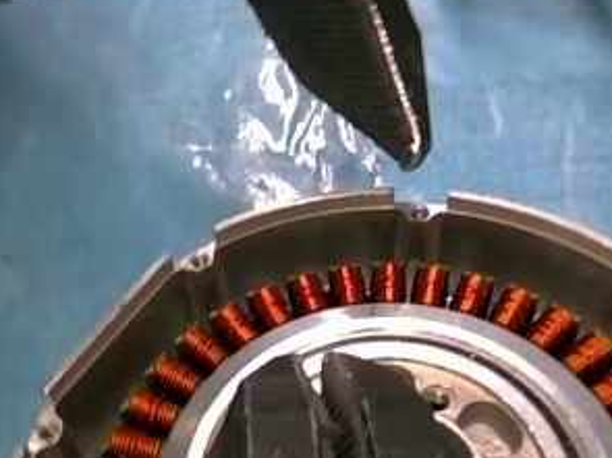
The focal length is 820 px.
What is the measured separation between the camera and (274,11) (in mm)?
145

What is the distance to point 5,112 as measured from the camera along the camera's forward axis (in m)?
0.215

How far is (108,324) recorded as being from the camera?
4.36 inches

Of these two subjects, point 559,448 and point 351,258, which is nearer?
point 559,448

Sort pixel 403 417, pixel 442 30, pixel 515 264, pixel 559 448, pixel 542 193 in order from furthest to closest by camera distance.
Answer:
pixel 442 30
pixel 542 193
pixel 515 264
pixel 559 448
pixel 403 417

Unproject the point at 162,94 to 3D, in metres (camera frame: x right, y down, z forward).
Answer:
(-0.038, -0.035, 0.218)

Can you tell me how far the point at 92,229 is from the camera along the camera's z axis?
0.185 metres

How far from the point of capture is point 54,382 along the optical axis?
0.346 ft

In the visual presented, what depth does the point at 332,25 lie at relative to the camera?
0.434ft

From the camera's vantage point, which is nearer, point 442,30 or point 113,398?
point 113,398

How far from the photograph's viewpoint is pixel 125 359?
0.372ft

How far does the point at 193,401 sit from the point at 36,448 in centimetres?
2.2

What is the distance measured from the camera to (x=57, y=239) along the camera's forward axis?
182 mm

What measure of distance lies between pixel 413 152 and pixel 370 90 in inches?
0.49

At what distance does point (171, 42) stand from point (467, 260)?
0.135 m

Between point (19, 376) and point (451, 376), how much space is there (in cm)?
8.8

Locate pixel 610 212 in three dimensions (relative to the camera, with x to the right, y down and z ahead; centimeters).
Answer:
(6.3, -0.3, 18.0)

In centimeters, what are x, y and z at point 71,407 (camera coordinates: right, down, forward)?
(-3.2, 2.4, 10.7)

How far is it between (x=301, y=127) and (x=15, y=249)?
0.244 feet

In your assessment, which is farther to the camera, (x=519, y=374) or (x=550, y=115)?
(x=550, y=115)

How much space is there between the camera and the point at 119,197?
19.1 cm

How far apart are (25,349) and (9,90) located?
3.59 inches

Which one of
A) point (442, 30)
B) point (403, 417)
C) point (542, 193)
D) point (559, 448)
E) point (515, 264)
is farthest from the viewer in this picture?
point (442, 30)
